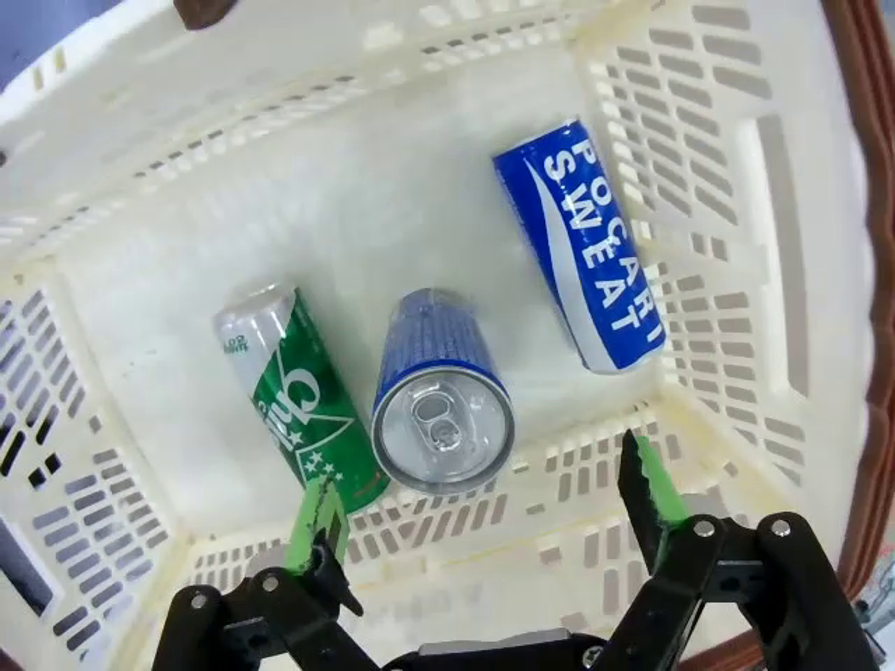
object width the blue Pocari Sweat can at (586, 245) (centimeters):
4.8
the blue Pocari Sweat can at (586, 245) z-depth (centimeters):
23.9
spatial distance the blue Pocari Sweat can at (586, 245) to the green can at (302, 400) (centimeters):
16.6
